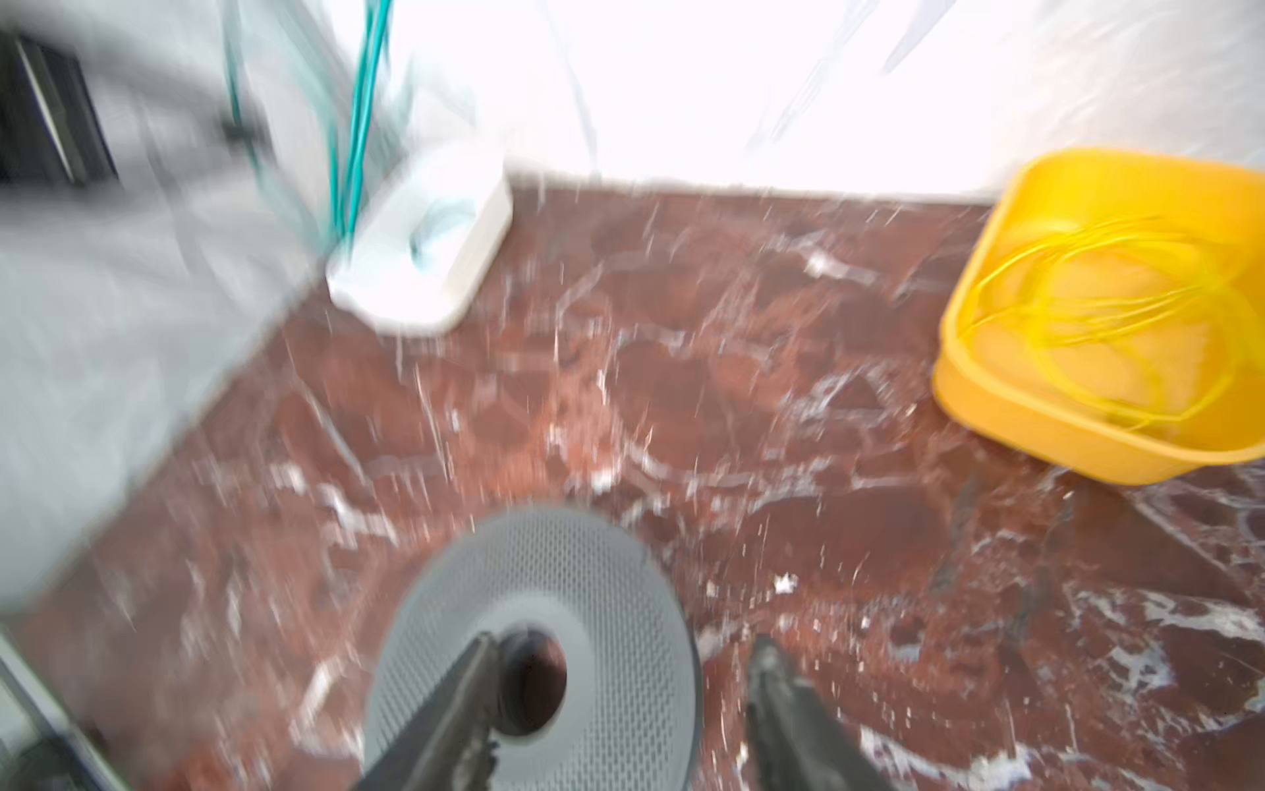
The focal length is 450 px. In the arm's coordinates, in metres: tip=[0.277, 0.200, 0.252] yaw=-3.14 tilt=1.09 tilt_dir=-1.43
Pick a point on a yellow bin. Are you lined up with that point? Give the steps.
Yellow bin: at (1087, 446)
Spot straight below the gripper: (701, 698)
Offset right in the picture ≈ 0.246 m
Offset up in the picture ≈ 0.118 m
Picture right, in the arm's axes = (cos(yaw), sin(yaw)) = (cos(-3.14), sin(-3.14)) = (-1.000, -0.002)
Picture up, in the arm's axes = (-sin(yaw), cos(yaw)) = (0.002, -1.000)
Move = offset right × picture right + offset up × picture up = 0.246 × (-1.000, -0.002) + 0.118 × (0.002, -1.000) = (-0.246, -0.118) m
New position = tip + move = (0.277, 0.200) + (-0.246, -0.118) = (0.031, 0.082) m
Length of the move = √((-0.246)² + (-0.118)²) = 0.273 m
Lined up (within 0.02 m)? 0.273 ≥ 0.02, so no
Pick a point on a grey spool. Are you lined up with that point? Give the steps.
Grey spool: at (551, 572)
Spot straight below the gripper: (701, 698)
Offset right in the picture ≈ -0.088 m
Offset up in the picture ≈ 0.066 m
Picture right, in the arm's axes = (cos(yaw), sin(yaw)) = (cos(-3.14), sin(-3.14)) = (-1.000, -0.002)
Picture up, in the arm's axes = (-sin(yaw), cos(yaw)) = (0.002, -1.000)
Move = offset right × picture right + offset up × picture up = -0.088 × (-1.000, -0.002) + 0.066 × (0.002, -1.000) = (0.088, -0.066) m
New position = tip + move = (0.277, 0.200) + (0.088, -0.066) = (0.365, 0.134) m
Length of the move = √(0.088² + (-0.066)²) = 0.110 m
Lined up (within 0.02 m)? 0.110 ≥ 0.02, so no
